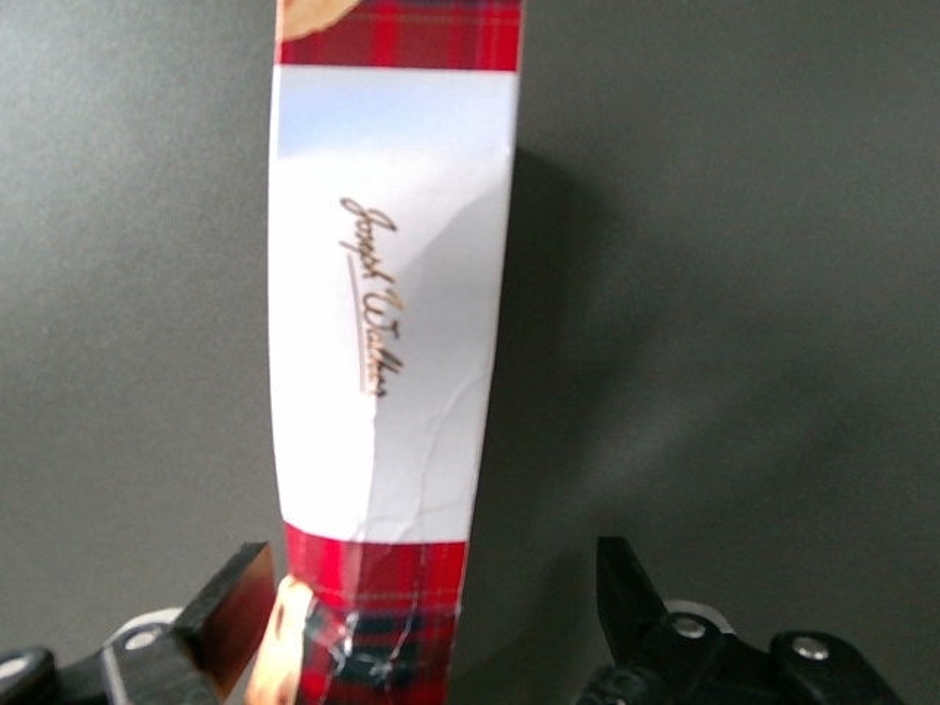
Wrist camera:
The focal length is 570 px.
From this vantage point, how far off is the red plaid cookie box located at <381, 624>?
Around 99 millimetres.
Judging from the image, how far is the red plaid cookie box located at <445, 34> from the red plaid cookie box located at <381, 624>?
Around 99 millimetres.
